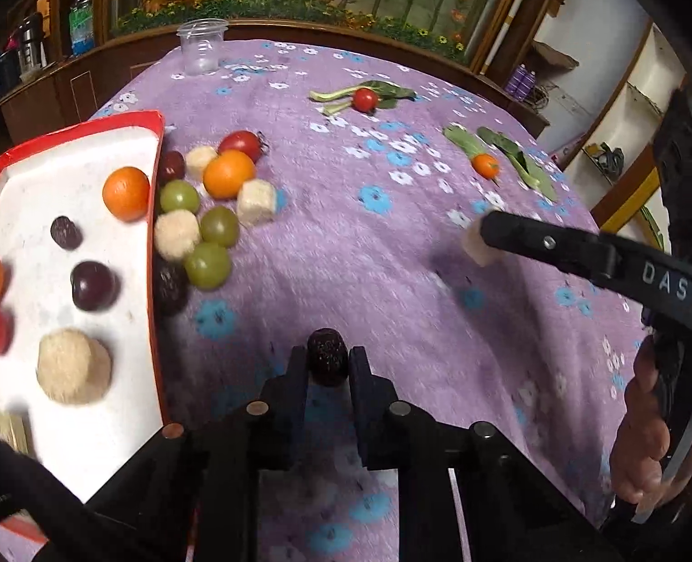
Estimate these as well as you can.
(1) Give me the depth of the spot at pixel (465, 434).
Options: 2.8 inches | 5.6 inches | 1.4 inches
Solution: 2.8 inches
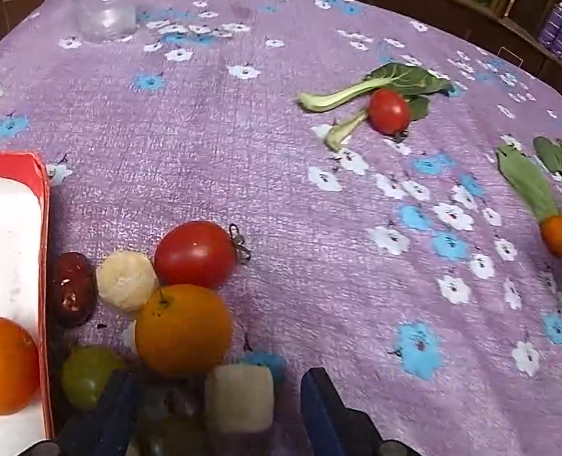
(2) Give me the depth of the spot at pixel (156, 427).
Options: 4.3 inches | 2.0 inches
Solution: 4.3 inches
